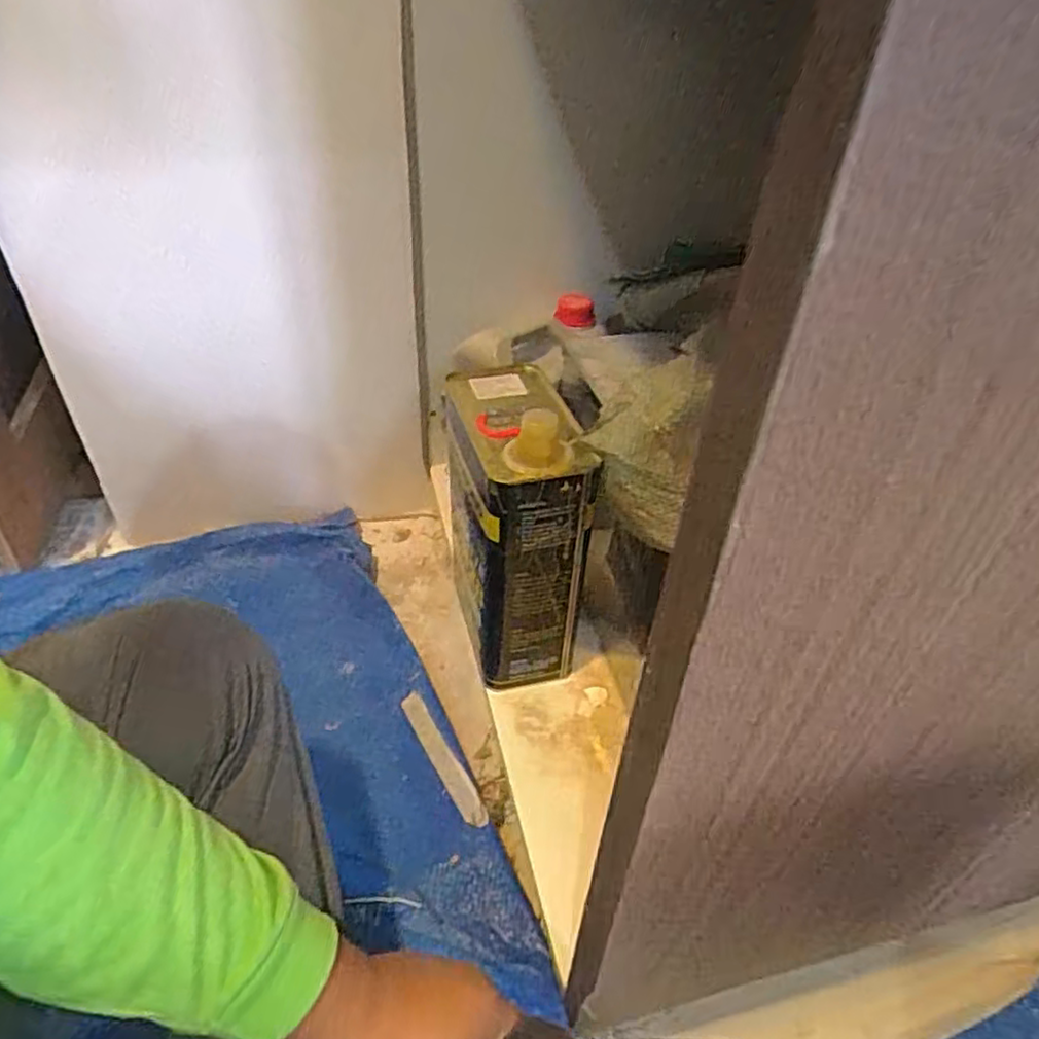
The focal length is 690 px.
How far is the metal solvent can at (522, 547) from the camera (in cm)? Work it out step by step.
Opposite edges: (518, 366), (538, 684)
True size ≈ 28.9 cm
Size in the image = √((538 - 518)² + (684 - 366)²) = 319 px
Depth = focal length × true size / size in the image = 690 × 28.9 / 319 = 62.5 cm
